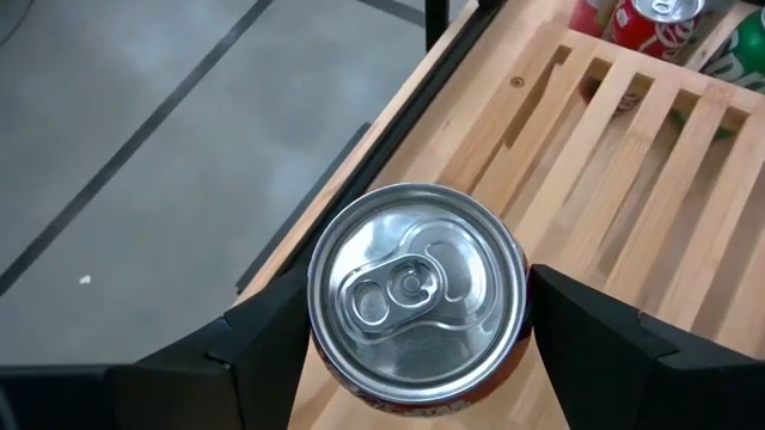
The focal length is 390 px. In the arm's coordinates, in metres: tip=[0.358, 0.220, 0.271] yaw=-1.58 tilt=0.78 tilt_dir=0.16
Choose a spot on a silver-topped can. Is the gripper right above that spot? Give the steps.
Silver-topped can: pixel (418, 272)
Going straight down, the gripper lands at: (420, 285)
Gap right in the image ≈ 0.001 m
Gap up in the image ≈ -0.001 m
Image right, in the arm's axes = (cos(yaw), sin(yaw)) = (cos(-1.58), sin(-1.58)) = (-0.009, -1.000)
Image up, in the arm's axes = (-sin(yaw), cos(yaw)) = (1.000, -0.009)
Move = gap right * image right + gap up * image up = 0.001 * (-0.009, -1.000) + (-0.001) * (1.000, -0.009) = (-0.001, -0.001) m
New position = tip + move = (0.358, 0.220) + (-0.001, -0.001) = (0.357, 0.219) m
Length of the move = sqrt((-0.001)^2 + (-0.001)^2) = 0.001 m
Lined up (within 0.02 m)? 0.001 < 0.02, so yes
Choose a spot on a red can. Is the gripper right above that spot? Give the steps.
Red can: pixel (652, 23)
Going straight down, the gripper lands at: (420, 285)
Gap right in the image ≈ 0.186 m
Gap up in the image ≈ 0.246 m
Image right, in the arm's axes = (cos(yaw), sin(yaw)) = (cos(-1.58), sin(-1.58)) = (-0.009, -1.000)
Image up, in the arm's axes = (-sin(yaw), cos(yaw)) = (1.000, -0.009)
Move = gap right * image right + gap up * image up = 0.186 * (-0.009, -1.000) + 0.246 * (1.000, -0.009) = (0.244, -0.188) m
New position = tip + move = (0.358, 0.220) + (0.244, -0.188) = (0.602, 0.032) m
Length of the move = sqrt(0.244^2 + (-0.188)^2) = 0.308 m
Lined up (within 0.02 m)? 0.308 >= 0.02, so no
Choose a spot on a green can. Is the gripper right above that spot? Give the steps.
Green can: pixel (734, 65)
Going straight down, the gripper lands at: (420, 285)
Gap right in the image ≈ 0.260 m
Gap up in the image ≈ 0.224 m
Image right, in the arm's axes = (cos(yaw), sin(yaw)) = (cos(-1.58), sin(-1.58)) = (-0.009, -1.000)
Image up, in the arm's axes = (-sin(yaw), cos(yaw)) = (1.000, -0.009)
Move = gap right * image right + gap up * image up = 0.260 * (-0.009, -1.000) + 0.224 * (1.000, -0.009) = (0.222, -0.262) m
New position = tip + move = (0.358, 0.220) + (0.222, -0.262) = (0.580, -0.042) m
Length of the move = sqrt(0.222^2 + (-0.262)^2) = 0.343 m
Lined up (within 0.02 m)? 0.343 >= 0.02, so no
